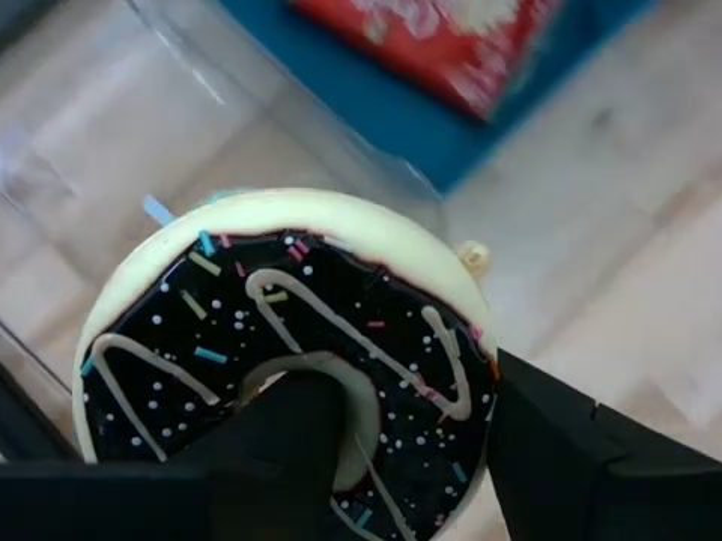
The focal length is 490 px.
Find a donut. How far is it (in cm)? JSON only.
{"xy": [292, 278], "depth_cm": 7.6}
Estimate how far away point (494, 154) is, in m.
0.289
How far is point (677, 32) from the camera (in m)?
0.290
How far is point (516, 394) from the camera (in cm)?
8.1
